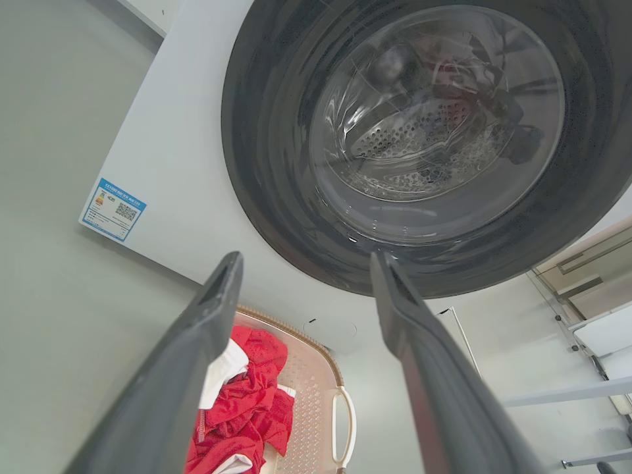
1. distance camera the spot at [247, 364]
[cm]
Roughly 46.1 cm
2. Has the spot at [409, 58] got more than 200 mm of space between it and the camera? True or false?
True
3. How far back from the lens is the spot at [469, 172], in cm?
Roughly 46.7 cm
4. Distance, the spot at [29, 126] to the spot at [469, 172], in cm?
Roughly 77.6 cm
